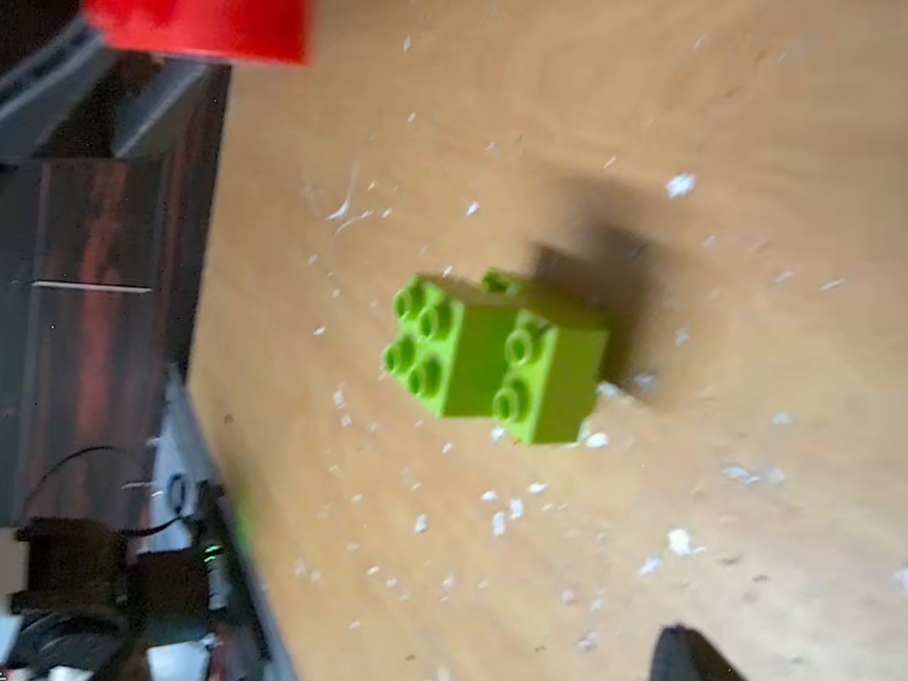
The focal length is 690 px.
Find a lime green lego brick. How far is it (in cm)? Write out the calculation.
Location: (545, 399)
Endpoints: (506, 360), (600, 378)
Size in the image = sqrt((600 - 506)^2 + (378 - 360)^2) = 96 px
Physical size: about 2.7 cm
Depth = focal length * physical size / size in the image = 690 * 2.7 / 96 = 19.4 cm
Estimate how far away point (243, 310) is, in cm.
54.4
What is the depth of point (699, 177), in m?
0.19
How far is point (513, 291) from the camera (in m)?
0.22
